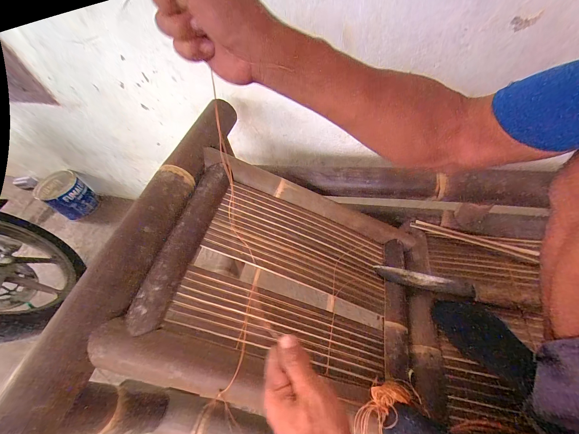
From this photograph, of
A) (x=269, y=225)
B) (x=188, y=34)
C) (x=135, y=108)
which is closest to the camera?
(x=188, y=34)

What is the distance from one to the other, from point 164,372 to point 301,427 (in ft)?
0.65

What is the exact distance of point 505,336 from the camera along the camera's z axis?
1.557ft

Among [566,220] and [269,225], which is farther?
[269,225]

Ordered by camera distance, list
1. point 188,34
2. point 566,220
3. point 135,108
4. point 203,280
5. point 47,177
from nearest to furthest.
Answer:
1. point 188,34
2. point 566,220
3. point 203,280
4. point 135,108
5. point 47,177

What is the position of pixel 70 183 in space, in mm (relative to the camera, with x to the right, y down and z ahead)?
(-1016, -153, 1160)

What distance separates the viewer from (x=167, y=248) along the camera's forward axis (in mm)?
389

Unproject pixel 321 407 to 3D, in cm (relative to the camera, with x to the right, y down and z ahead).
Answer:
(2.9, 17.2, 22.5)

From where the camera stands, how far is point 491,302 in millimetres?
497

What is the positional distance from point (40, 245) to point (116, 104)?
2.106 ft

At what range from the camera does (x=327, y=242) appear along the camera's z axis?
0.52m

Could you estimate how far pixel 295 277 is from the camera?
0.46 metres

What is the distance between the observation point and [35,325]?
0.71 m

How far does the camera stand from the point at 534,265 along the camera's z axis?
536 mm

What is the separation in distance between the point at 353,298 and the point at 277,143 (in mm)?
480

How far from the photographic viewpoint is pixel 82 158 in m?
1.01

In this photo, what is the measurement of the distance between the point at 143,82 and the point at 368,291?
29.96 inches

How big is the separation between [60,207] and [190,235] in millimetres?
1090

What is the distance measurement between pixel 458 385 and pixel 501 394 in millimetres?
69

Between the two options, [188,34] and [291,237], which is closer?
[188,34]

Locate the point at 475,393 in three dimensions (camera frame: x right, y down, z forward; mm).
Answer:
(323, 306, 435)

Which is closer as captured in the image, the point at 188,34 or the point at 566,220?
the point at 188,34

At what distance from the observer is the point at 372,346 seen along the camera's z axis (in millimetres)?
452
